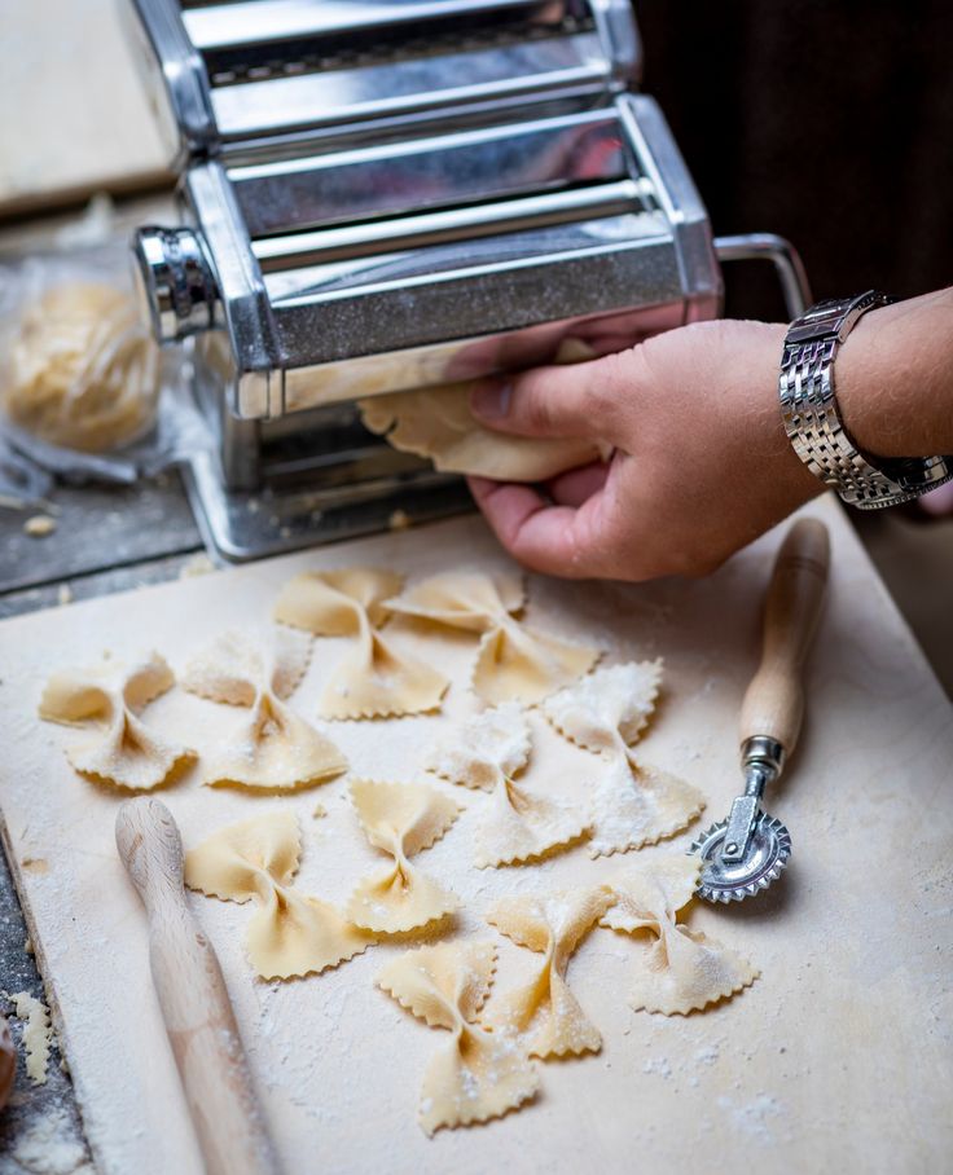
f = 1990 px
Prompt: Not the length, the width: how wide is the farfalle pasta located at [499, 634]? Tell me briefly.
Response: Probably around 0.046 metres.

